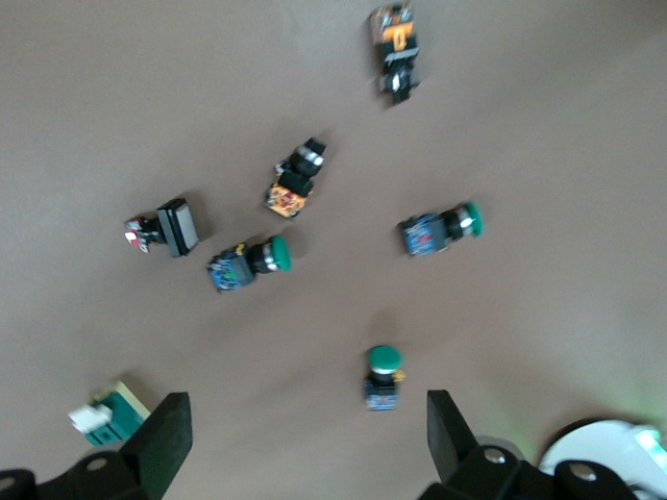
At which pixel can you see a switch, and how far away, in mm? If it isn't there, say "null".
(104, 414), 429 millimetres
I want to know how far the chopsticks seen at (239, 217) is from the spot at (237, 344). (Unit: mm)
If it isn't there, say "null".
null
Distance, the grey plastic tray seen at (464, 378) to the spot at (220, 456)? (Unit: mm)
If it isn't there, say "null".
null
